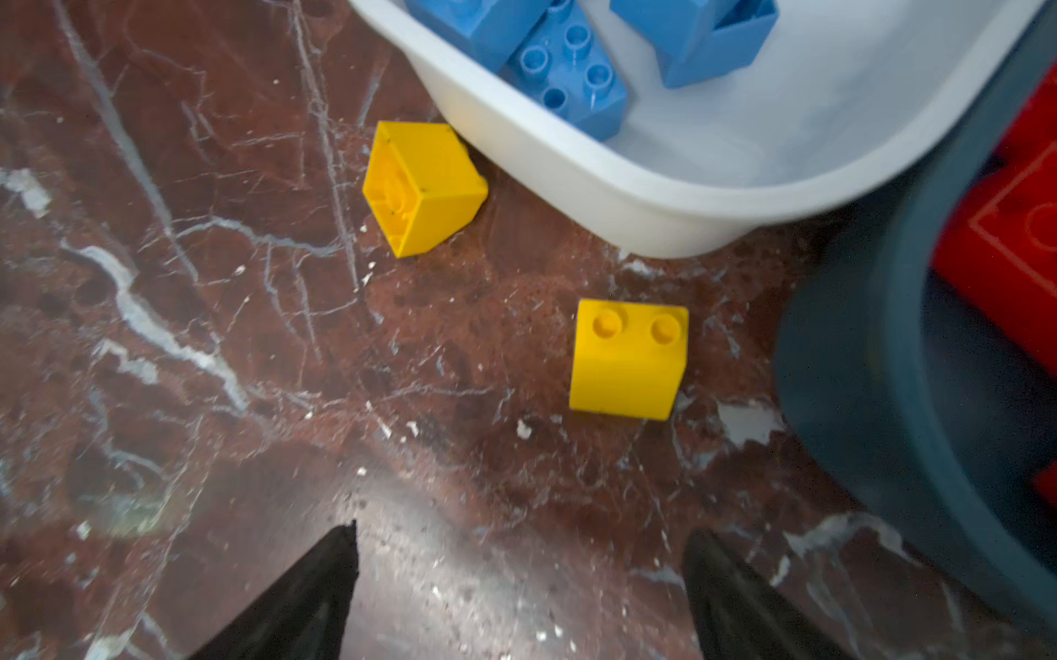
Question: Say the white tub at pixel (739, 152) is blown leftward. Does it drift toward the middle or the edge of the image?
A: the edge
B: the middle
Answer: B

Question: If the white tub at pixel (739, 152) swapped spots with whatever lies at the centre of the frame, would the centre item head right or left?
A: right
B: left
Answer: A

